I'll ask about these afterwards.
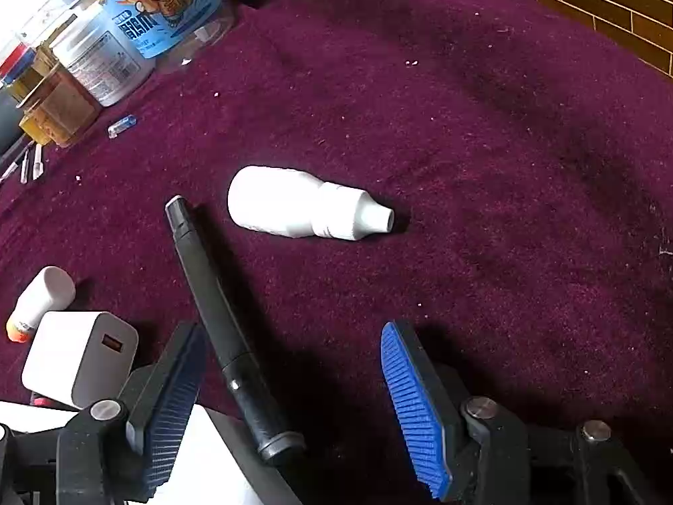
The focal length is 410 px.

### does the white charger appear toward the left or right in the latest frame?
left

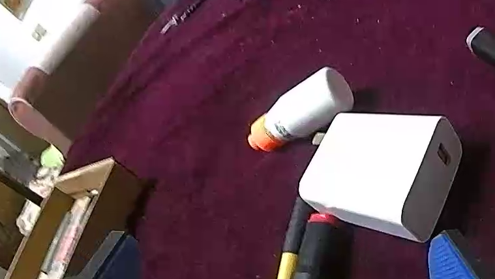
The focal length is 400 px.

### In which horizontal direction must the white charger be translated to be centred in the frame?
left

